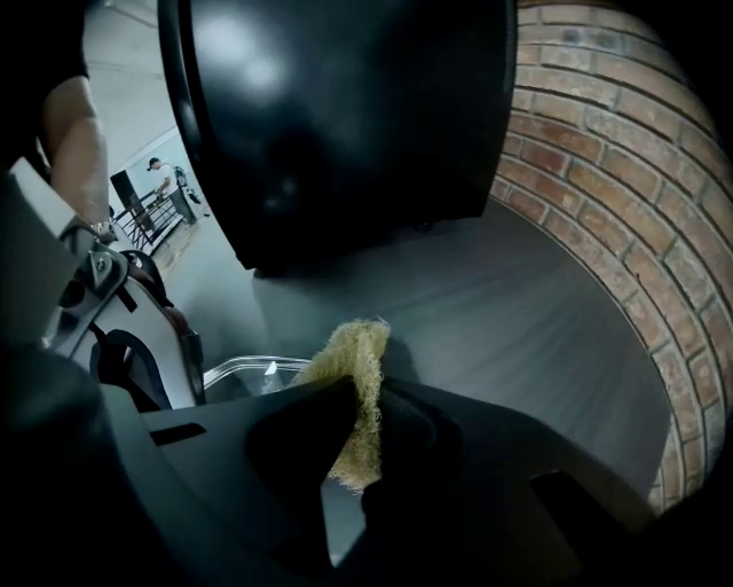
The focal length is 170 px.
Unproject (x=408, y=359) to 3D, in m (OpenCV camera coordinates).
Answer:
(0.037, 0.060, 0.138)

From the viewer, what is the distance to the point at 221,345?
0.150m

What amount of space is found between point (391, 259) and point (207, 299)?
0.855ft

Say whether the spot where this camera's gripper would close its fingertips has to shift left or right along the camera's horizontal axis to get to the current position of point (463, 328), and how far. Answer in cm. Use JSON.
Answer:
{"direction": "right", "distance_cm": 10.3}

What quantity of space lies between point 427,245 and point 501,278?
0.360 feet

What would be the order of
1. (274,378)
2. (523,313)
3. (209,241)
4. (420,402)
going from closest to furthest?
1. (420,402)
2. (274,378)
3. (523,313)
4. (209,241)

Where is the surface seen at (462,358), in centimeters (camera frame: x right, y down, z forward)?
(8.6, 6.1, 13.3)

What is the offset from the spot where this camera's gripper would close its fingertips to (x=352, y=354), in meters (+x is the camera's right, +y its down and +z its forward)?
(-0.001, -0.010, 0.003)

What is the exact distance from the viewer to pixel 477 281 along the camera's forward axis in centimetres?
19.0

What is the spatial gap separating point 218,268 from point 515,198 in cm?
65.5

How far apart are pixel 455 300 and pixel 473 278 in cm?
5.0

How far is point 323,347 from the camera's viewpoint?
0.487 feet

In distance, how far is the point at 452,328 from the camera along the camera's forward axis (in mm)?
153

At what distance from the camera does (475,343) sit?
14.1cm

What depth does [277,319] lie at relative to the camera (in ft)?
0.558

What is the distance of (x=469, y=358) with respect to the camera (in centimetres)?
13.2

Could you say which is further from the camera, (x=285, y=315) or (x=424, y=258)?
(x=424, y=258)

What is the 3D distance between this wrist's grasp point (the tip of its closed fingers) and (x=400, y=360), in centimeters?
4.9

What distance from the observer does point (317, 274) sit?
211 millimetres

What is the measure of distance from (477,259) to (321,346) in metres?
0.228

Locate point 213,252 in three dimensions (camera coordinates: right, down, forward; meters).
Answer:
(-0.292, -0.070, 0.271)

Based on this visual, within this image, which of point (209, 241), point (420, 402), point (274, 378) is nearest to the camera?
point (420, 402)

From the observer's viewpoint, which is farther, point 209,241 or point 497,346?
point 209,241

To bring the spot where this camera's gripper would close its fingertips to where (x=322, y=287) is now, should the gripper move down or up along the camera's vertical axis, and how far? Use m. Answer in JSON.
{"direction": "up", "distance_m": 0.055}

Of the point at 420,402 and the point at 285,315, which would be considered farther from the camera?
the point at 285,315

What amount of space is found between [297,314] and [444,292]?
0.530 feet

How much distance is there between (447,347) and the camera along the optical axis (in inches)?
5.56
